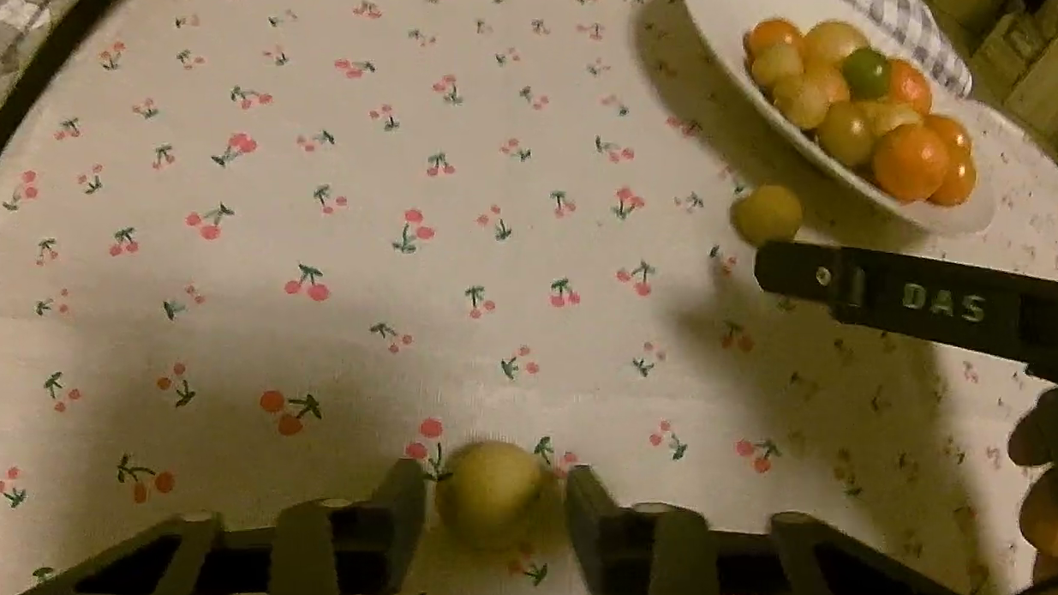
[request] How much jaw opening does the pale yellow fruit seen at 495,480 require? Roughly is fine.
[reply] 2 centimeters
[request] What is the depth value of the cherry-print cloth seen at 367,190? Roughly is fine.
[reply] 22 centimeters
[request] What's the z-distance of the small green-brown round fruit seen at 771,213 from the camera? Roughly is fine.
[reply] 24 centimeters
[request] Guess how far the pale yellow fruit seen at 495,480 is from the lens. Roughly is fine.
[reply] 15 centimeters
